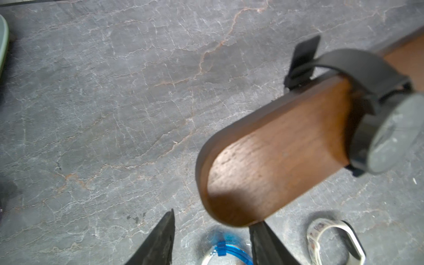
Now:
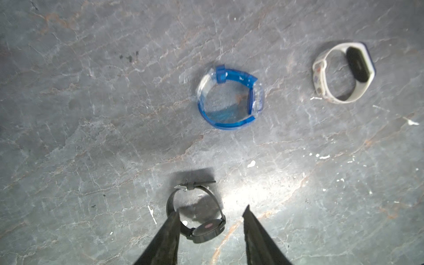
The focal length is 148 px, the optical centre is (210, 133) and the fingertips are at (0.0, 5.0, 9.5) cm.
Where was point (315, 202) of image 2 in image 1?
out of view
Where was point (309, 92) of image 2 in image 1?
[306, 260]
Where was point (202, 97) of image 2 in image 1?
out of view
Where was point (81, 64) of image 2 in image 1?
[88, 223]
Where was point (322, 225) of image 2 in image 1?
out of view
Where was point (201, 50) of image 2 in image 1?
[204, 215]
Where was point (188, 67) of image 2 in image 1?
[190, 231]
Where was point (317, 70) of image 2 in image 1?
[311, 246]
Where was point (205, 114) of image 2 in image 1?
out of view
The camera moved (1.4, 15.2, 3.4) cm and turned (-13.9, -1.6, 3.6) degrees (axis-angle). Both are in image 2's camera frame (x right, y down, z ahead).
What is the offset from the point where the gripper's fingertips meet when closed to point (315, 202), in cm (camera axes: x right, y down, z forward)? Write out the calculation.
In image 1: out of view, so can't triangulate
Estimated depth ≈ 20.0 cm
Right of the camera ≈ 14.1 cm
Down from the camera ≈ 8.7 cm
Offset = (right, down, depth) − fingertips = (14.1, 8.7, 20.0) − (0.0, 5.0, 9.5) = (14.1, 3.7, 10.5) cm
If I closed now, would that point be between the fingertips? no
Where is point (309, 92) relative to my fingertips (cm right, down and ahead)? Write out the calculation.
In image 1: (306, 260)
Lens distortion: small, but non-square pixels can throw off triangulation
Estimated depth ≈ 19.4 cm
Right of the camera ≈ 13.0 cm
Down from the camera ≈ -5.1 cm
Offset = (right, down, depth) − fingertips = (13.0, -5.1, 19.4) − (0.0, 5.0, 9.5) = (13.0, -10.1, 9.9) cm
If I closed now, would that point be between the fingertips? no
